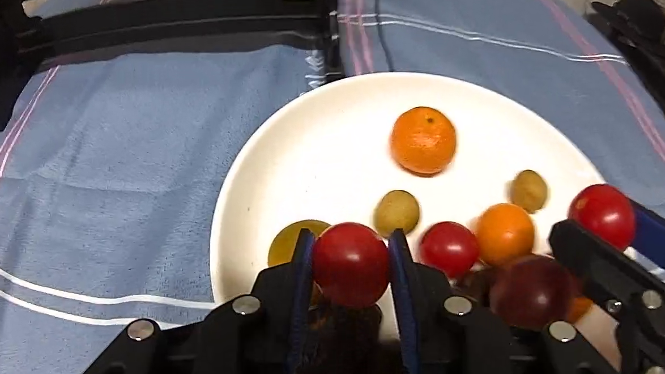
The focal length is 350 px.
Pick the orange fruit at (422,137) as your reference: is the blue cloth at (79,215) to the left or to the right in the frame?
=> left
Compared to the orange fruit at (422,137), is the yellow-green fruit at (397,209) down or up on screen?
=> down
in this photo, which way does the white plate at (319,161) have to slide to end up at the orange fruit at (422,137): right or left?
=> right
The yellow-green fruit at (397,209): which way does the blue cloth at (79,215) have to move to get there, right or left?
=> right
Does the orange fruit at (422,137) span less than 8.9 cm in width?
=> yes
